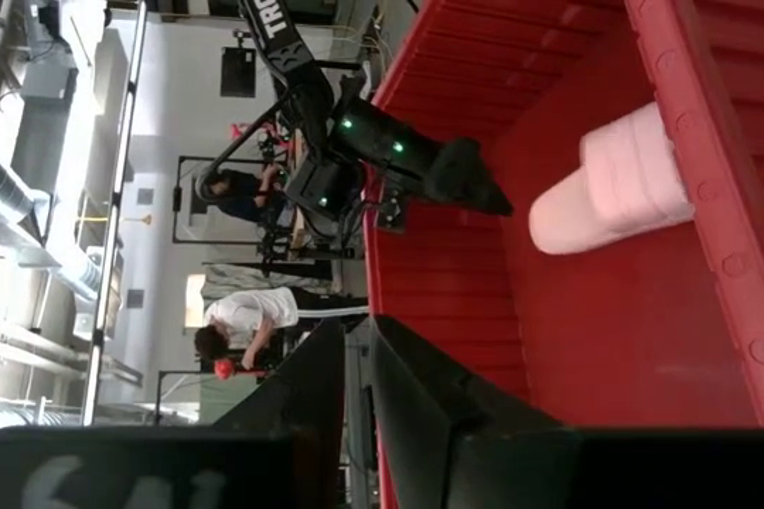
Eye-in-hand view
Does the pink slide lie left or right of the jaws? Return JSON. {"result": "right"}
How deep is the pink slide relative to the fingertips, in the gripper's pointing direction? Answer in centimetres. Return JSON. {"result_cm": 29}
